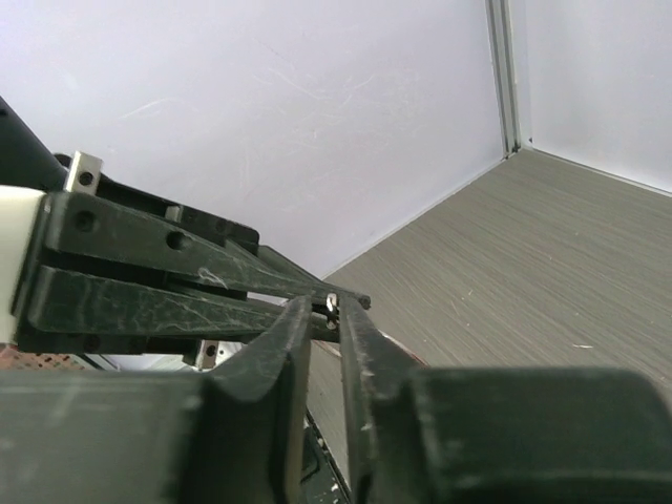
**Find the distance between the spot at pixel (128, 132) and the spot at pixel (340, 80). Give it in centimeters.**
37.9 cm

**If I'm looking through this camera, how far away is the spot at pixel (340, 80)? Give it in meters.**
0.757 m

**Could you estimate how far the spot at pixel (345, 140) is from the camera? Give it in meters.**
0.818 m

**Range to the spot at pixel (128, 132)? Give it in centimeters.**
65.6 cm

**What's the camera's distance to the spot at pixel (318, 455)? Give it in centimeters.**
59.6 cm

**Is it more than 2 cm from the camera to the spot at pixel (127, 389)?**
yes

